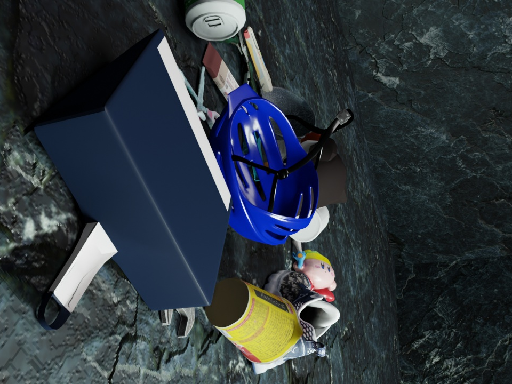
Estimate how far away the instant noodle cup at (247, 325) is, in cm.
66.2
